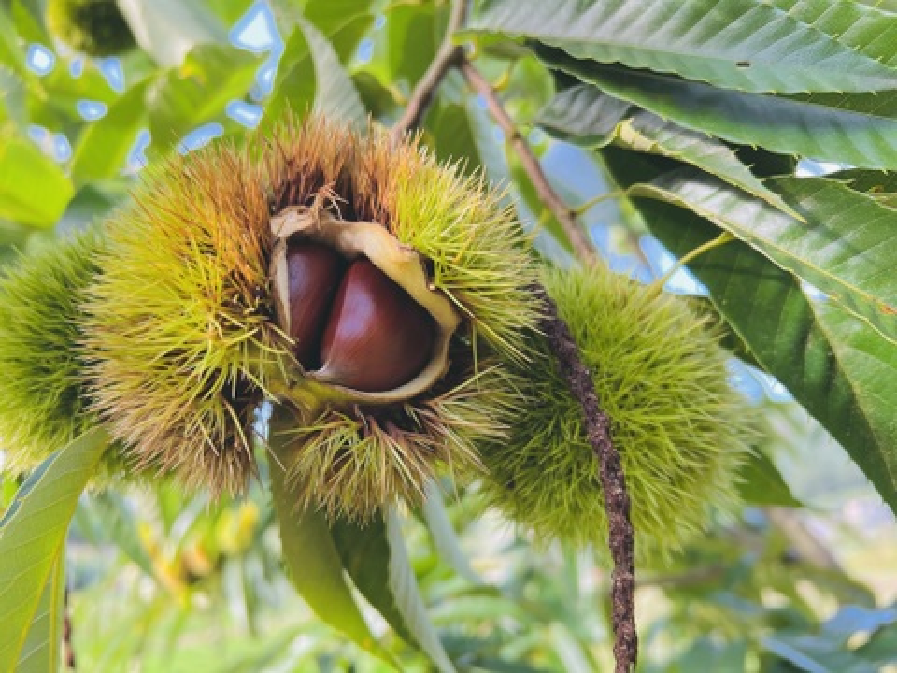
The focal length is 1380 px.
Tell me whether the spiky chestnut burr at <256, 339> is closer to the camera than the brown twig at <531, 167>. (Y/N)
Y
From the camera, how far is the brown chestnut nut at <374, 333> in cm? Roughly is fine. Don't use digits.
twenty-nine centimetres
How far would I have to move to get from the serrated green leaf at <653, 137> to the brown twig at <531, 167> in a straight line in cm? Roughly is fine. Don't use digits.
five centimetres
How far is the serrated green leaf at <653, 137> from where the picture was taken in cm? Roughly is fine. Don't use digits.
thirty-two centimetres
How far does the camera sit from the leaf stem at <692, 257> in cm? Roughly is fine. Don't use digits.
thirty-three centimetres
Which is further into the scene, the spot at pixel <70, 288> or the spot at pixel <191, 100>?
the spot at pixel <191, 100>
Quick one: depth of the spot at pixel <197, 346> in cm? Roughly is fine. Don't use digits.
twenty-eight centimetres
